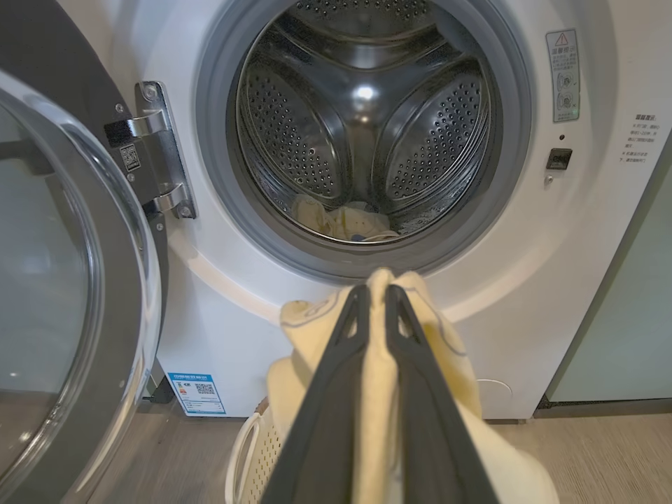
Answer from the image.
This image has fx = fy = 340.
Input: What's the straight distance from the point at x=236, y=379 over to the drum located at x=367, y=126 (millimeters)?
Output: 426 mm
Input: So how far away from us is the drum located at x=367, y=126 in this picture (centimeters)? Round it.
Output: 41 cm
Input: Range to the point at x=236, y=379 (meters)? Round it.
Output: 0.55 m
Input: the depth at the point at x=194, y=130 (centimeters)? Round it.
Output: 35 cm
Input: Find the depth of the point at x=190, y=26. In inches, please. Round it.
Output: 12 in
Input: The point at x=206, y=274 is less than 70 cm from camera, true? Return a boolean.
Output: true
